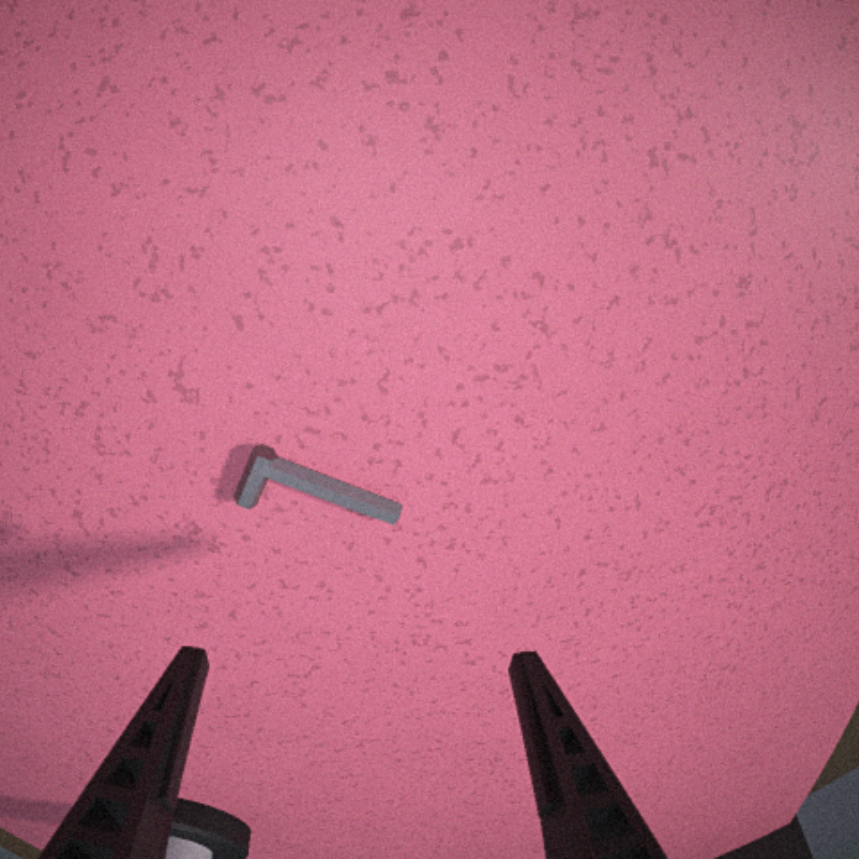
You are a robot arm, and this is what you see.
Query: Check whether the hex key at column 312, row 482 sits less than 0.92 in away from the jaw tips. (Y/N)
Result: N.
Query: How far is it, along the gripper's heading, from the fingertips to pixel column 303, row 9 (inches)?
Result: About 2.1 in.
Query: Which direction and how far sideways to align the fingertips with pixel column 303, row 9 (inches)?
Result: Left by 0.5 in.
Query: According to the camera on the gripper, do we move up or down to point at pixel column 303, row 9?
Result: Up.
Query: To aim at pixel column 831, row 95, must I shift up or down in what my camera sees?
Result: Up.
